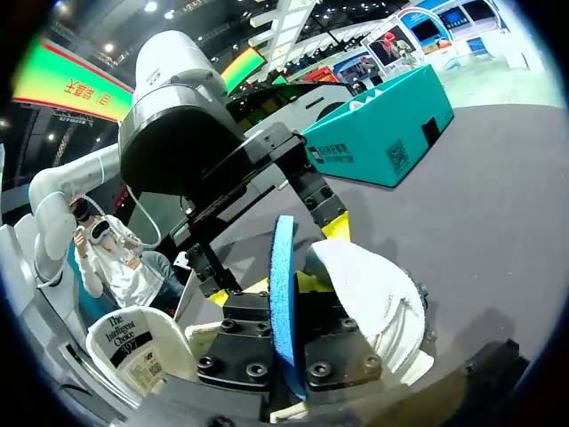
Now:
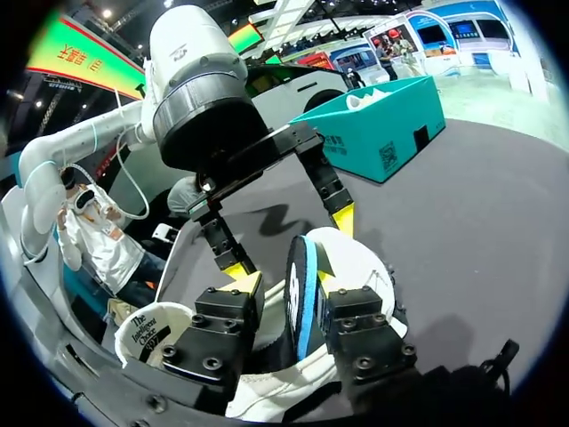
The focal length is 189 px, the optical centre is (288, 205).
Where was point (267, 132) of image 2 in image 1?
[239, 142]
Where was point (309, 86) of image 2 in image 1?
[317, 102]
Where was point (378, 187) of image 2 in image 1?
[390, 192]
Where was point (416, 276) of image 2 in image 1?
[440, 291]
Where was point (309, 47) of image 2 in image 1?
[312, 63]
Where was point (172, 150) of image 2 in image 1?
moved
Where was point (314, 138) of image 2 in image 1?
[290, 140]
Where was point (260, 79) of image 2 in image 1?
[269, 101]
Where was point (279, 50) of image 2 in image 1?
[283, 70]
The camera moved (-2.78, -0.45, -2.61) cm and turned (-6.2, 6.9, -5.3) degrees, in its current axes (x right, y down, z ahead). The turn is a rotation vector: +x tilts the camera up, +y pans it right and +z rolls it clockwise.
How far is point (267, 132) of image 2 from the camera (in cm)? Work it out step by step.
In image 1: (239, 142)
Lens distortion: small
Corrected for the turn = (239, 142) rotated by (6.2, -6.9, 5.3) degrees = (219, 109)
Shift in x = 219 - 267 = -48 px
Pixels from centre = 219 - 288 = -69 px
Depth = (focal length * move right - pixels from centre * move ahead) / shift = (189 * (-2.78) - (-69) * (-2.61)) / (-48) = (-525.42 - 180.09) / (-48) = -705.51 / (-48) = 14.7 cm
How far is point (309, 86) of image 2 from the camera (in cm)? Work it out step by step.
In image 1: (317, 102)
Lens distortion: too large to triangulate
Depth by eye: about 231.1 cm
